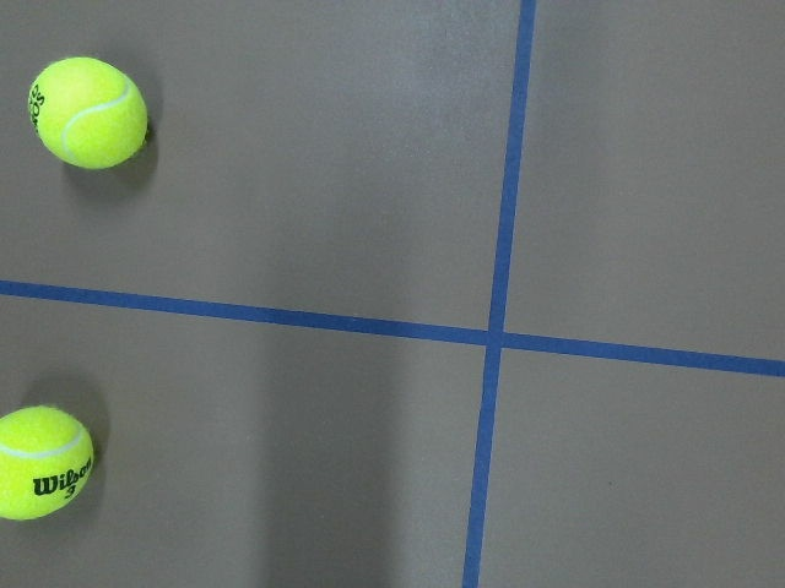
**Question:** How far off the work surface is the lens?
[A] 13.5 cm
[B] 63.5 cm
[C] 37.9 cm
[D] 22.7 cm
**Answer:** C

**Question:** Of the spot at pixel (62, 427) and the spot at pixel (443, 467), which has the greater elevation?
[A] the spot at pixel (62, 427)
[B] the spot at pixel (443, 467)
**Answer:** A

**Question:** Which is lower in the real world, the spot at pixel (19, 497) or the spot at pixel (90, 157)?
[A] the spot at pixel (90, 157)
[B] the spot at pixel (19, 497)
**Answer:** A

